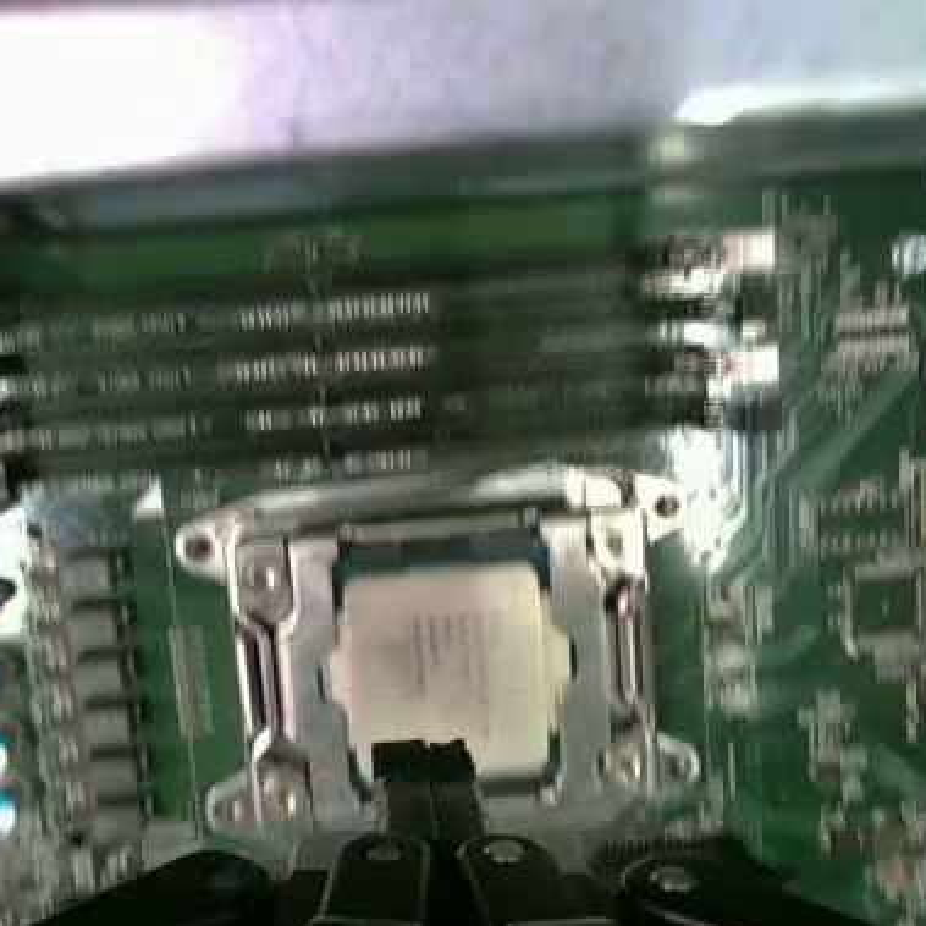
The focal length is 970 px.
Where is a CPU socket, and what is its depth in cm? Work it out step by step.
Position in the image: (433, 609)
Edge pixels: (236, 659), (651, 635)
Apparent size = sqrt((651 - 236)^2 + (659 - 635)^2) = 416 px
Actual size: about 8.2 cm
Distance from the camera = focal length * actual size / apparent size = 970 * 8.2 / 416 = 19.1 cm
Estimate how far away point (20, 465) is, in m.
0.188
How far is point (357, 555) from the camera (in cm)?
18.9
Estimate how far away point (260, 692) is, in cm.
19.4
